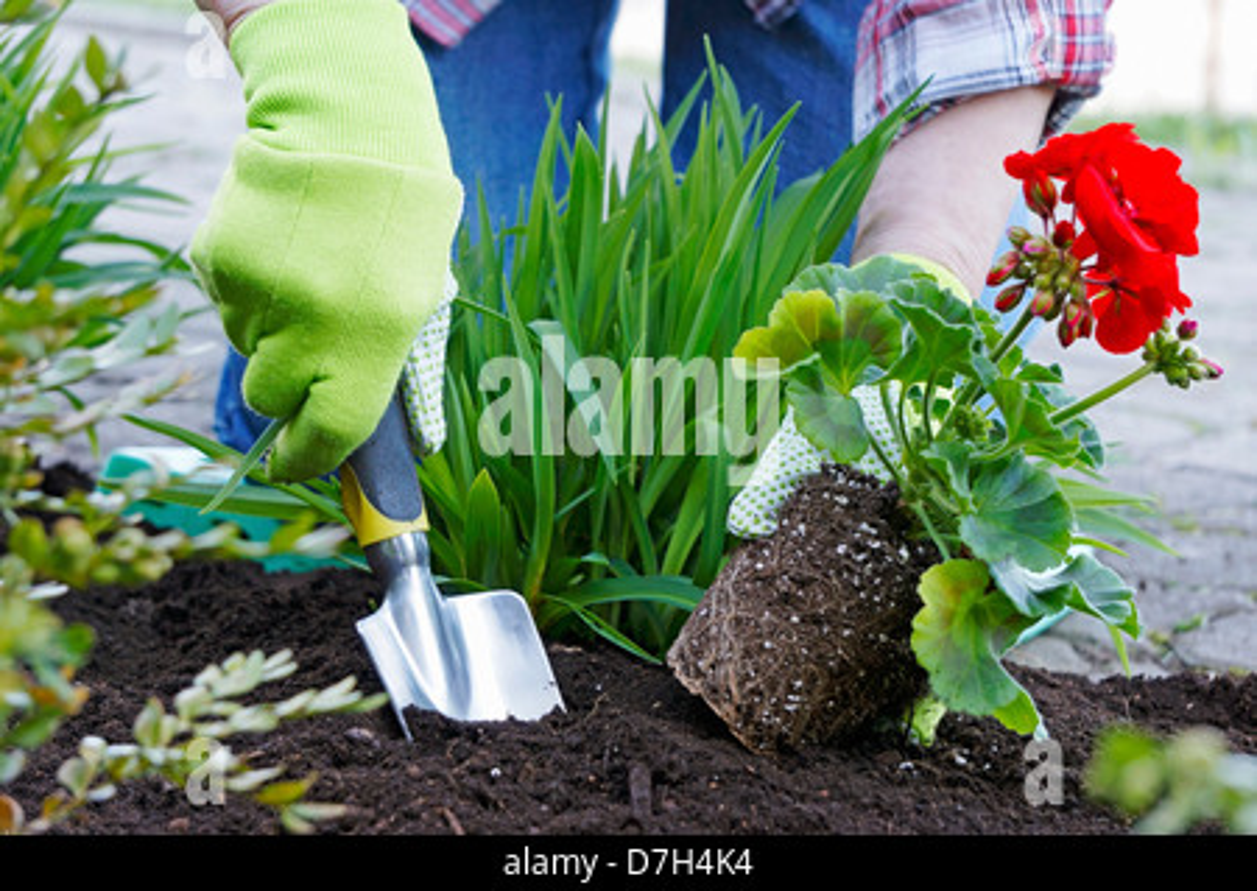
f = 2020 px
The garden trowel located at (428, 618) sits 92 cm from the camera.
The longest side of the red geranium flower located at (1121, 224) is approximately 8 cm.
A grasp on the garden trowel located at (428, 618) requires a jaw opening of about 7 cm.
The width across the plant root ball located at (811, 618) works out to 10 cm.
